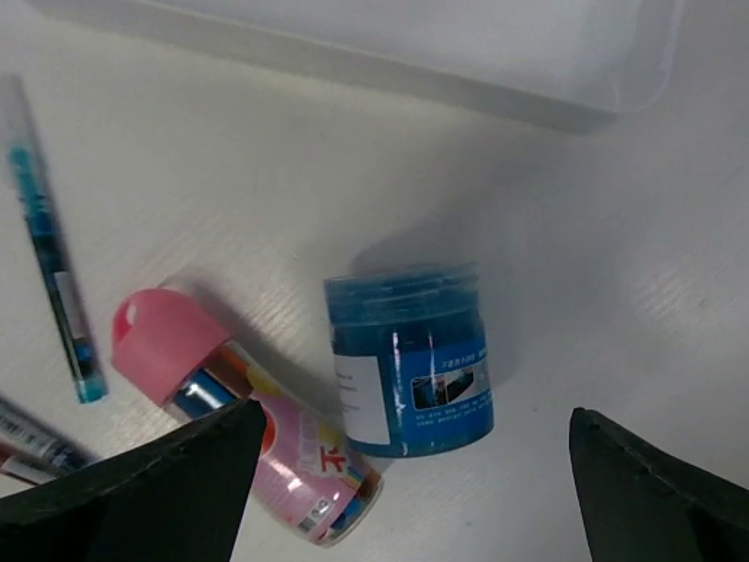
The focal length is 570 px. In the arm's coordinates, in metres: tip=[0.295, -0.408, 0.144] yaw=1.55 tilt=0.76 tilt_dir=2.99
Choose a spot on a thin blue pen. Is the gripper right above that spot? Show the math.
Thin blue pen: pixel (2, 90)
Where the gripper would land: (399, 376)
Error right in the image ≈ -0.163 m
Error up in the image ≈ 0.115 m
Image right, in the arm's axes = (cos(yaw), sin(yaw)) = (cos(1.55), sin(1.55)) = (0.021, 1.000)
Image up, in the arm's axes = (-sin(yaw), cos(yaw)) = (-1.000, 0.021)
Move = error right × image right + error up × image up = -0.163 × (0.021, 1.000) + 0.115 × (-1.000, 0.021) = (-0.118, -0.161) m
Target = tip + move = (0.295, -0.408) + (-0.118, -0.161) = (0.177, -0.569) m
Distance to move = √((-0.118)² + (-0.161)²) = 0.200 m
Lined up (within 0.02 m)? 0.200 ≥ 0.02, so no
